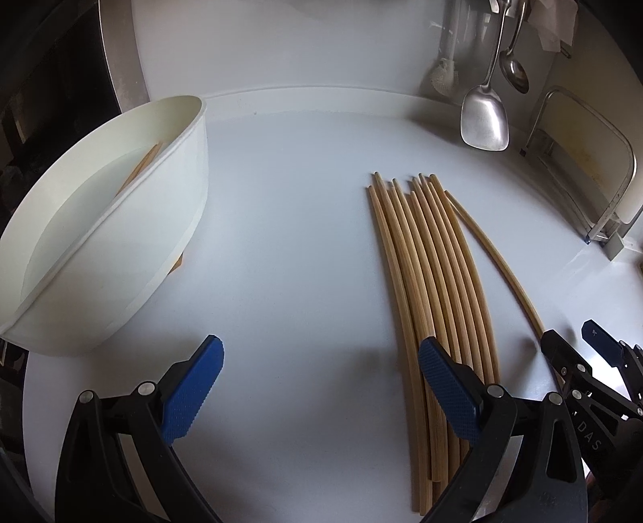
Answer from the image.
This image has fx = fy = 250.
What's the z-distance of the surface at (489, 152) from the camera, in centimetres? 28.1 centimetres
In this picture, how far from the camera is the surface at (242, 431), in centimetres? 10.0 centimetres
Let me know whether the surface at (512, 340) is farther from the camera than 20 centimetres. No
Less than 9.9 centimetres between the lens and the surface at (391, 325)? No
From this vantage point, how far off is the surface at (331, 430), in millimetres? 103 millimetres
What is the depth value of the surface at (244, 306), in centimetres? 14.1 centimetres
